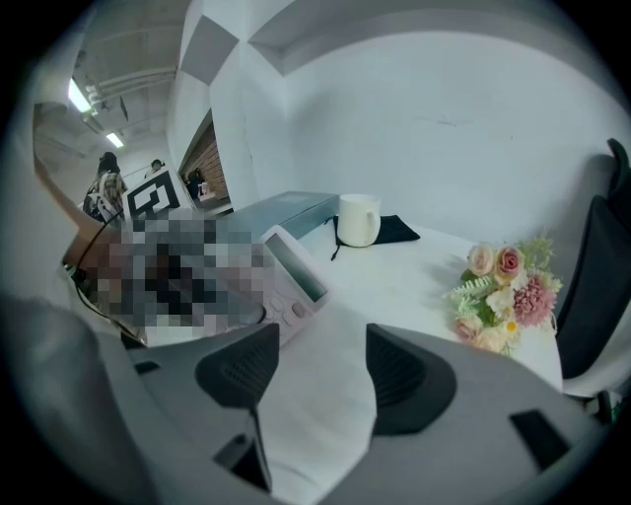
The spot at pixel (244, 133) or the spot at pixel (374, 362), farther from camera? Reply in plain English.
The spot at pixel (244, 133).
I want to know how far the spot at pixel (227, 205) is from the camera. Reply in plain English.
Close to 106.2 centimeters.
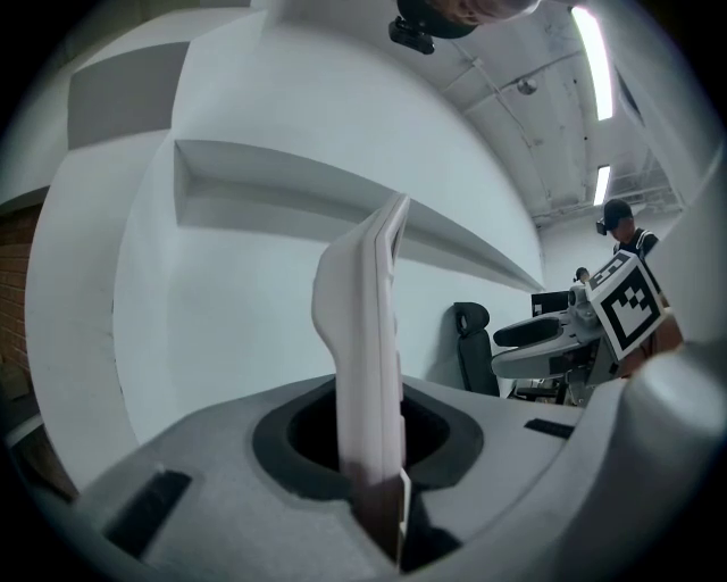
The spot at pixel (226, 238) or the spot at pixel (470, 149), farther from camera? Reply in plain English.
The spot at pixel (470, 149).
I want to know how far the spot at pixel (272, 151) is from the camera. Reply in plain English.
Close to 31.1 centimeters.
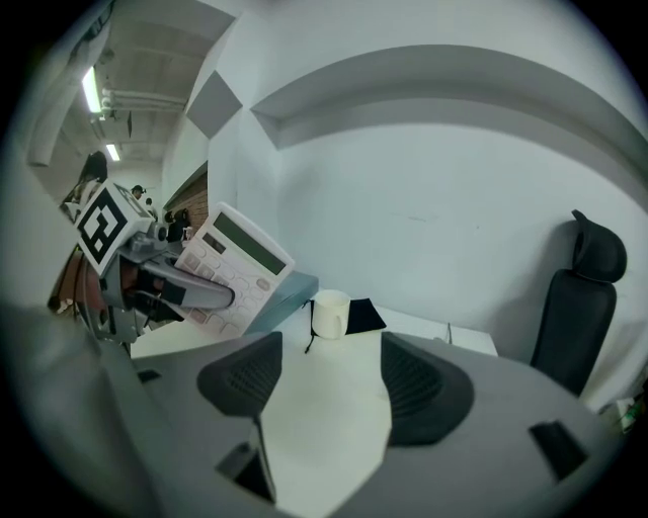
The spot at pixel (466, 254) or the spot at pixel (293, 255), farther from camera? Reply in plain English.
The spot at pixel (293, 255).
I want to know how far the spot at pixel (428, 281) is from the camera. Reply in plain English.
Close to 41.4 centimeters.
